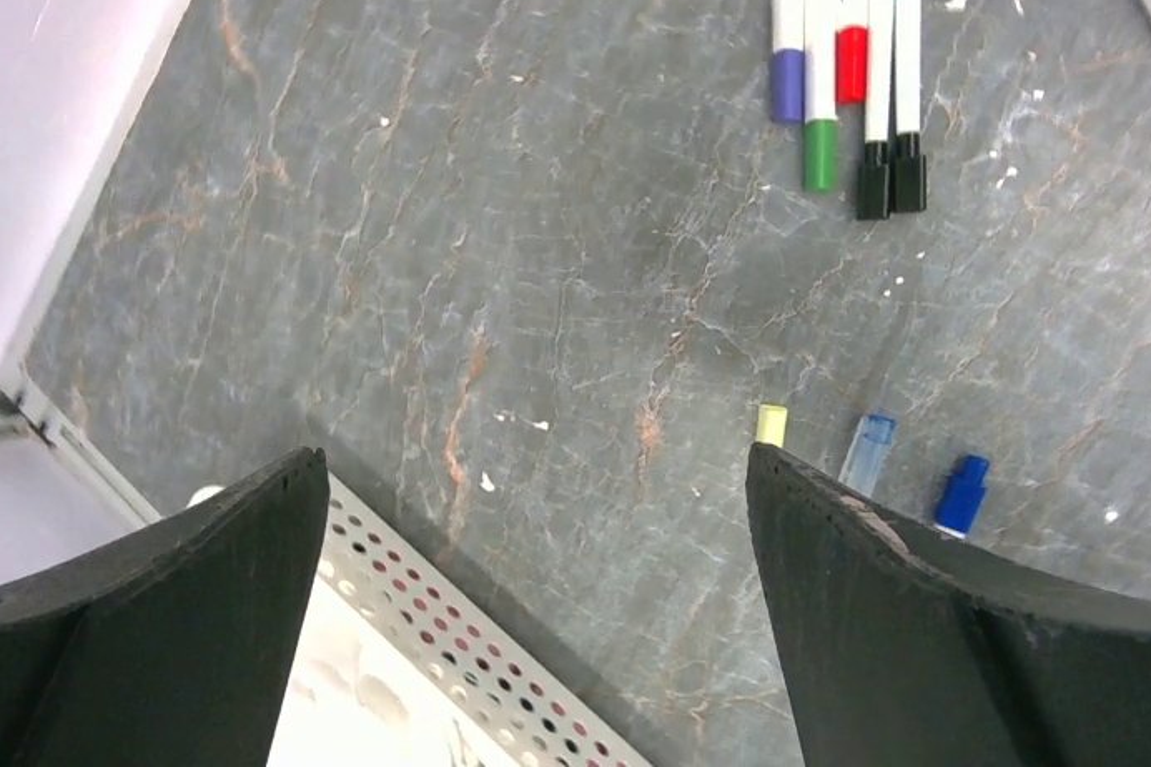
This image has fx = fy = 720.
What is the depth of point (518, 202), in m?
0.372
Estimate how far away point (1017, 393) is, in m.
0.308
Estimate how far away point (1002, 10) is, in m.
0.293
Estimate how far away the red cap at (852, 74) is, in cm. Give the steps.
Real size ~ 3.1 cm
Edge pixels: (852, 27), (852, 103)
Size in the image = 103 - 27 = 76 px
Distance = focal length * real size / size in the image = 720 * 3.1 / 76 = 29.4 cm
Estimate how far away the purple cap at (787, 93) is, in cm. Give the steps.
Real size ~ 3.0 cm
Edge pixels: (787, 50), (787, 122)
Size in the image = 122 - 50 = 72 px
Distance = focal length * real size / size in the image = 720 * 3.0 / 72 = 30.0 cm
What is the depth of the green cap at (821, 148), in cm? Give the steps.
Real size ~ 3.0 cm
Edge pixels: (821, 120), (821, 190)
Size in the image = 190 - 120 = 70 px
Distance = focal length * real size / size in the image = 720 * 3.0 / 70 = 30.9 cm
